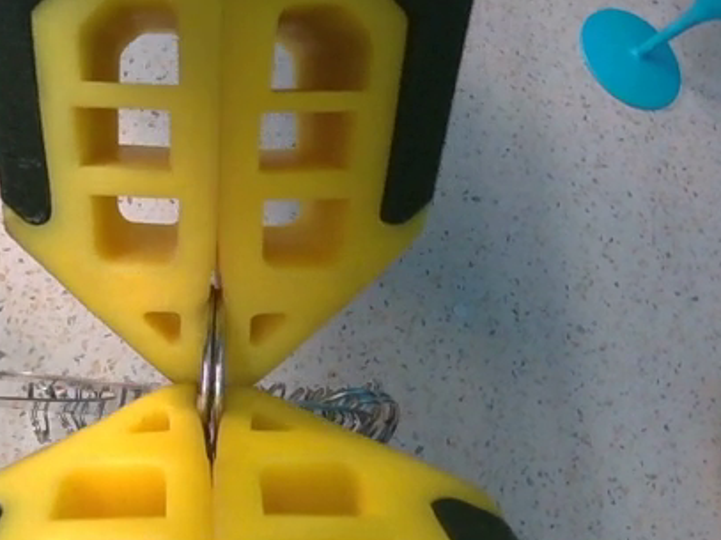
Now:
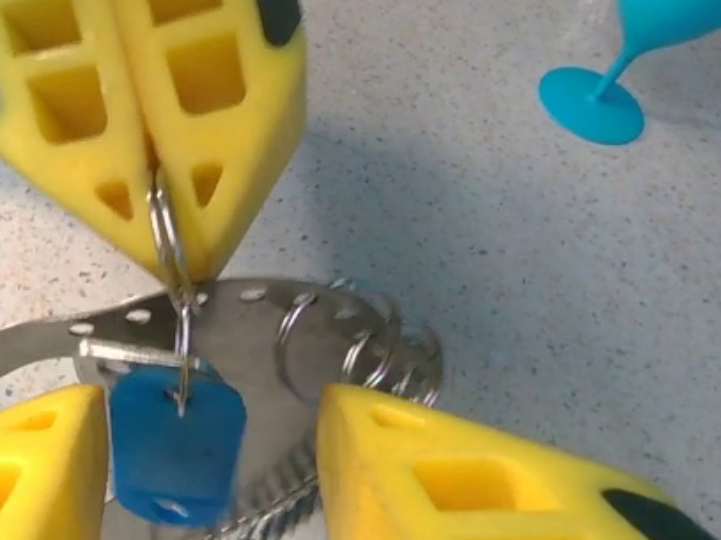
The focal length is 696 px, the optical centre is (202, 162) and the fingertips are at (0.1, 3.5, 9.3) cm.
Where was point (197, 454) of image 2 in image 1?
out of view
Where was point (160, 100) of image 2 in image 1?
[242, 244]
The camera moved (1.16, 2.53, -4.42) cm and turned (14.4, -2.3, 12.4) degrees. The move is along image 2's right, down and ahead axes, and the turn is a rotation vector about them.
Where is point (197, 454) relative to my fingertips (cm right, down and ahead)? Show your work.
Same point in image 1: out of view, so can't triangulate
Depth ~ 10.3 cm
Right of the camera = (x - centre x) * depth / focal length = (197 - 202) * 10.3 / 696 = -0.1 cm
Down from the camera = (y - centre y) * depth / focal length = (454 - 162) * 10.3 / 696 = 4.3 cm
From the fingertips = (right, down, depth) - fingertips = (-0.1, 4.3, 10.3) - (0.1, 3.5, 9.3) = (-0.2, 0.8, 1.0) cm
Would closing now pinch that exact spot? maybe
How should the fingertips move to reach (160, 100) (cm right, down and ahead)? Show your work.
Same point in image 1: (242, 244)
Lens distortion: small
With the camera's turn undone = (242, 244) rotated by (-14.4, 2.3, -12.4) degrees = (311, 415)
Parallax in y = 415 - 100 = 315 px
Pixels from centre = 415 - 162 = 253 px
Depth = (focal length * move down - pixels from centre * move ahead) / parallax = (696 * 2.53 - 253 * (-4.42)) / 315 = (1760.88 - (-1118.26)) / 315 = 2879.14 / 315 = 9.1 cm
Right of the camera = (x - centre x) * depth / focal length = (160 - 202) * 9.1 / 696 = -0.5 cm
Down from the camera = (y - centre y) * depth / focal length = (100 - 162) * 9.1 / 696 = -0.8 cm
From the fingertips = (right, down, depth) - fingertips = (-0.5, -0.8, 9.1) - (0.1, 3.5, 9.3) = (-0.6, -4.3, -0.2) cm
Would closing now pinch that exact spot? no
